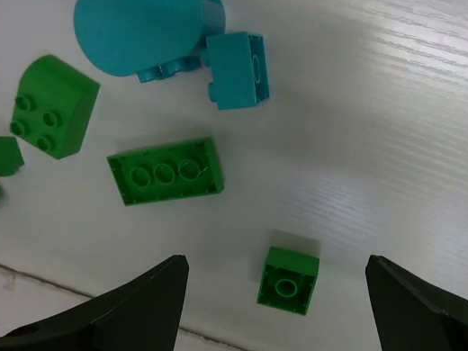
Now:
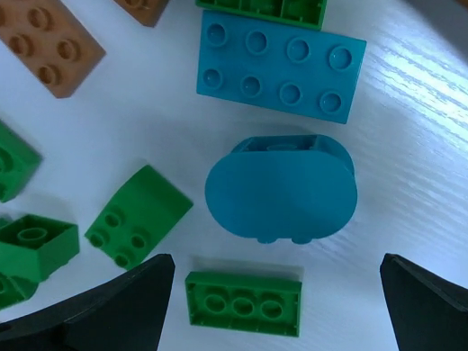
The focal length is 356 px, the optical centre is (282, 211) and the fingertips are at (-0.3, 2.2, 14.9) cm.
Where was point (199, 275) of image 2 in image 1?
[121, 153]
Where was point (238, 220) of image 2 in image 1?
[113, 53]
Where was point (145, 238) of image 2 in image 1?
[55, 115]
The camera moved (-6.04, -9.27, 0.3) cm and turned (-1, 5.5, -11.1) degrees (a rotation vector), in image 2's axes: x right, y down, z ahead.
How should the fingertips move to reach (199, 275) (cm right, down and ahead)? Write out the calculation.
In image 1: (121, 153)
Lens distortion: small
Without the rotation = (121, 153) rotated by (1, -5.5, 11.1) degrees = (93, 109)
Shift in y = 109 − 275 = -166 px
Pixels from centre = 109 − 211 = -102 px
Depth = (focal length × move down − pixels from centre × move ahead) ÷ shift = (356 × (-9.27) − (-102) × 0.3) ÷ (-166) = (-3300.12 − (-30.6)) ÷ (-166) = -3269.52 ÷ (-166) = 19.7 cm
Right of the camera = (x − centre x) × depth ÷ focal length = (199 − 282) × 19.7 ÷ 356 = -4.6 cm
Down from the camera = (y − centre y) × depth ÷ focal length = (275 − 211) × 19.7 ÷ 356 = 3.5 cm
Offset = (right, down, depth) − fingertips = (-4.6, 3.5, 19.7) − (-0.3, 2.2, 14.9) = (-4.3, 1.3, 4.8) cm
Between the fingers? no
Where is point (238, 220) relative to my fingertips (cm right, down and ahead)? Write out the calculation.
In image 1: (113, 53)
Lens distortion: small
Without the rotation = (113, 53) rotated by (1, -5.5, 11.1) degrees = (104, 3)
Shift in y = 3 − 220 = -217 px
Pixels from centre = 3 − 211 = -208 px
Depth = (focal length × move down − pixels from centre × move ahead) ÷ shift = (356 × (-9.27) − (-208) × 0.3) ÷ (-217) = (-3300.12 − (-62.4)) ÷ (-217) = -3237.72 ÷ (-217) = 14.9 cm
Right of the camera = (x − centre x) × depth ÷ focal length = (238 − 282) × 14.9 ÷ 356 = -1.8 cm
Down from the camera = (y − centre y) × depth ÷ focal length = (220 − 211) × 14.9 ÷ 356 = 0.4 cm
Offset = (right, down, depth) − fingertips = (-1.8, 0.4, 14.9) − (-0.3, 2.2, 14.9) = (-1.5, -1.8, 0.0) cm
Between the fingers? maybe
